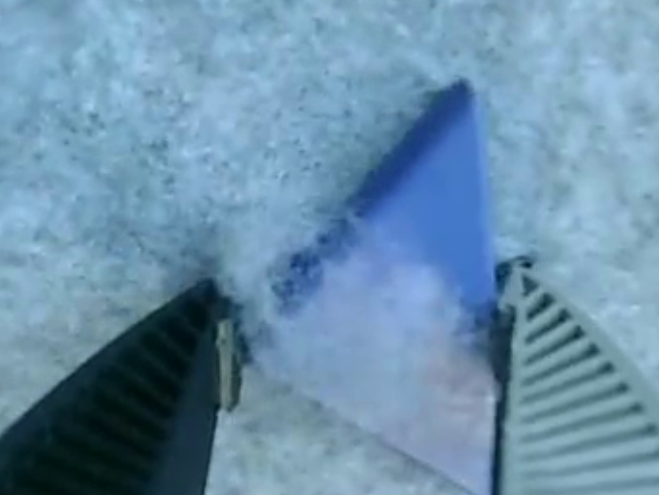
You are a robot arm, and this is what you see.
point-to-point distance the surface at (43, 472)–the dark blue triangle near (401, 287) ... 5.0 cm
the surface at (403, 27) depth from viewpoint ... 10.1 cm
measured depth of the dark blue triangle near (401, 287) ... 11.7 cm
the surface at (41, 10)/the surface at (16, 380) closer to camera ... the surface at (41, 10)
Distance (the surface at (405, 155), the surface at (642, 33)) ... 3.1 cm
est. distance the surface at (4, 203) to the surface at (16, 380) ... 2.8 cm
